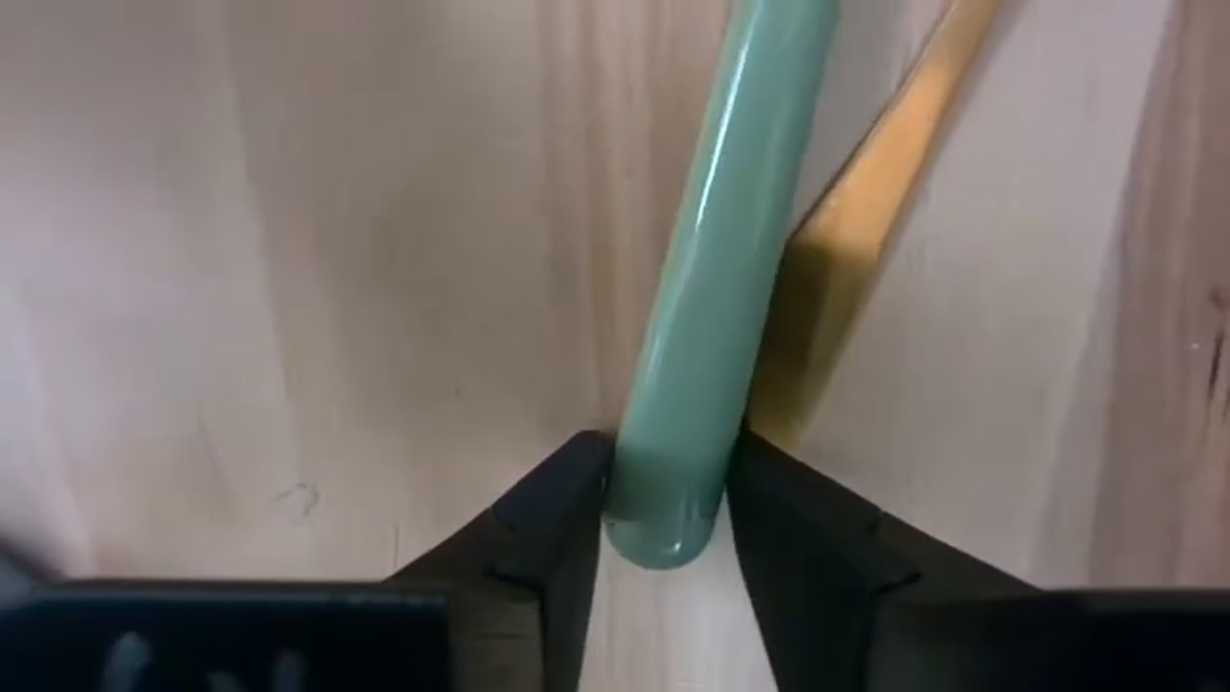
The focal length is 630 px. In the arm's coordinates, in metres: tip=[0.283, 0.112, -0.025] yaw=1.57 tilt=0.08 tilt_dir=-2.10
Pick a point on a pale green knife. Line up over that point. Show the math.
Pale green knife: at (721, 306)
Going straight down, the gripper lands at: (676, 459)
Gap right in the image ≈ 0.004 m
Gap up in the image ≈ 0.033 m
Image right, in the arm's axes = (cos(yaw), sin(yaw)) = (cos(1.57), sin(1.57)) = (0.001, 1.000)
Image up, in the arm's axes = (-sin(yaw), cos(yaw)) = (-1.000, 0.001)
Move = gap right × image right + gap up × image up = 0.004 × (0.001, 1.000) + 0.033 × (-1.000, 0.001) = (-0.033, 0.004) m
Goal = tip + move = (0.283, 0.112) + (-0.033, 0.004) = (0.250, 0.116) m
Length of the move = √((-0.033)² + 0.004²) = 0.033 m
Lined up before the move (within 0.02 m)? 0.033 ≥ 0.02, so no
